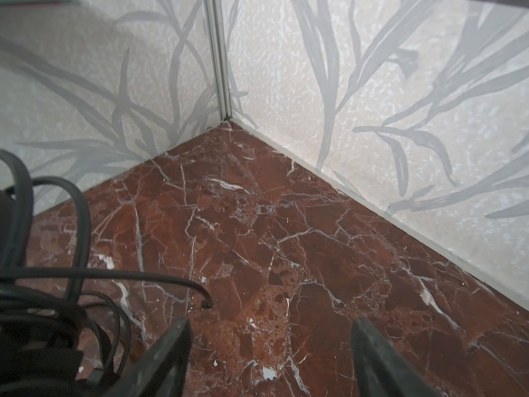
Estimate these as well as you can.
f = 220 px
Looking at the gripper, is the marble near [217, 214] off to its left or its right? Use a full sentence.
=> Relative to the end effector, the marble near [217, 214] falls on the left.
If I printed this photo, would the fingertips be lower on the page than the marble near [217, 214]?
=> Yes.
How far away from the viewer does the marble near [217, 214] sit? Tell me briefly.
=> The marble near [217, 214] sits 19.7 inches from the camera.
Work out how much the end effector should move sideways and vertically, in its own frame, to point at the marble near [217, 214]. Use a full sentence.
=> It's 4.2 inches to the left and 6.5 inches down in the gripper's frame.
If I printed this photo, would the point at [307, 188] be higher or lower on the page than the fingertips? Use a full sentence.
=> The point at [307, 188] is higher in the photo.
